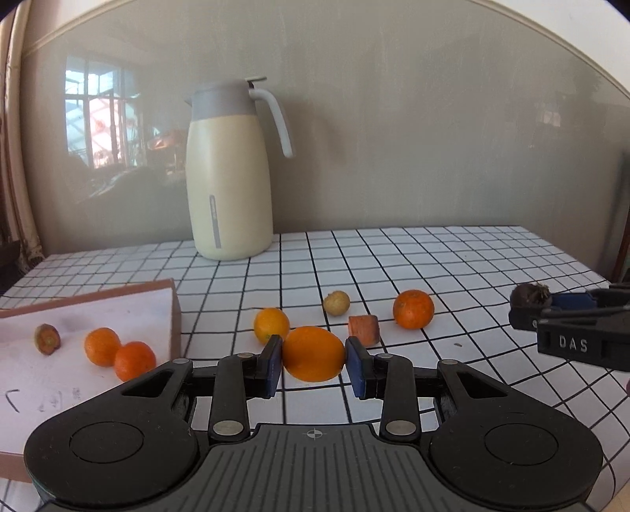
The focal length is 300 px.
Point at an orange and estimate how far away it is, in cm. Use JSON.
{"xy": [314, 354], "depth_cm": 13.6}
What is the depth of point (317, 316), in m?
0.317
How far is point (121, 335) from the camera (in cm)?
26.9
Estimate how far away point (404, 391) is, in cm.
7.7
